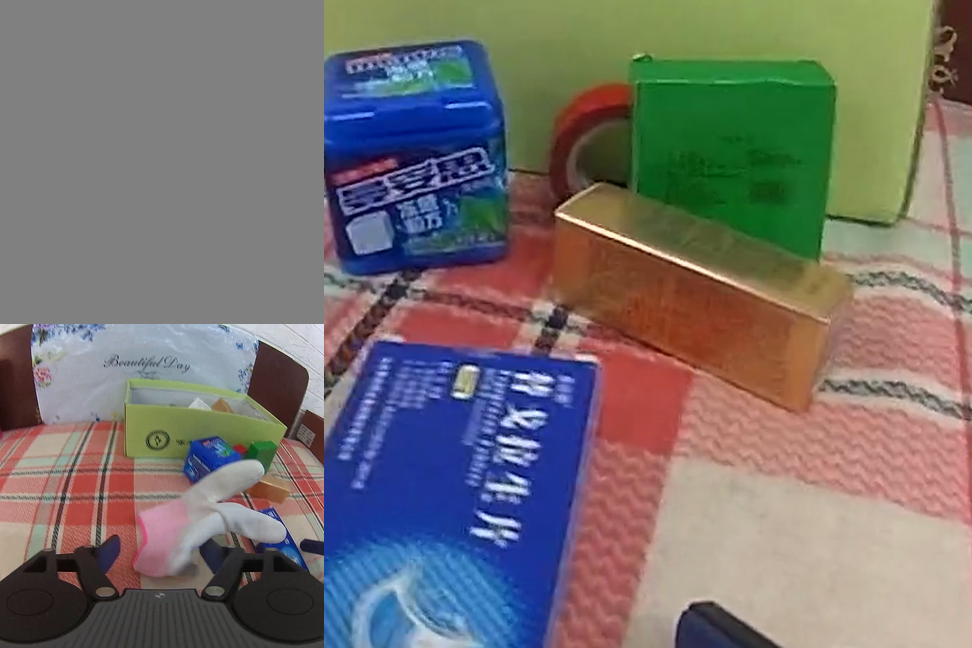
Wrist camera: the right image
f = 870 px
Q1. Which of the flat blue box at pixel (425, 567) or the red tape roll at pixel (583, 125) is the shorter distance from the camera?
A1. The flat blue box

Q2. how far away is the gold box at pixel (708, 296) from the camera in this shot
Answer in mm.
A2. 226 millimeters

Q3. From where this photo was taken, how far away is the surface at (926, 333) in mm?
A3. 256 millimeters

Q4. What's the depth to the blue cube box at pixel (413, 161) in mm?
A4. 240 millimeters

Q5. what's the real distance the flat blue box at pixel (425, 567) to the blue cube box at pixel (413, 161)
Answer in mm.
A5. 130 millimeters

